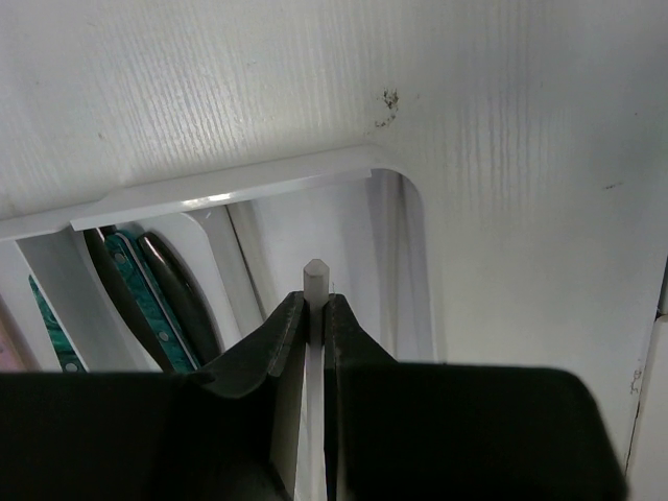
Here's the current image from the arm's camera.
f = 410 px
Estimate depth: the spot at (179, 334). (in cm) 20.9
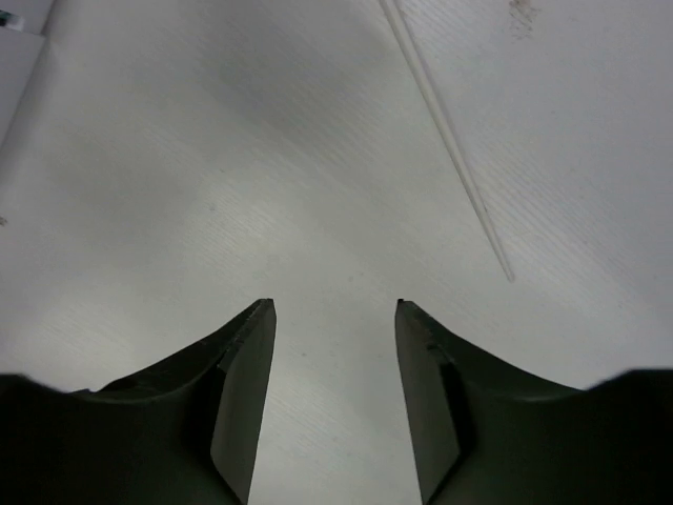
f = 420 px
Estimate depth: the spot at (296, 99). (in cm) 23.9
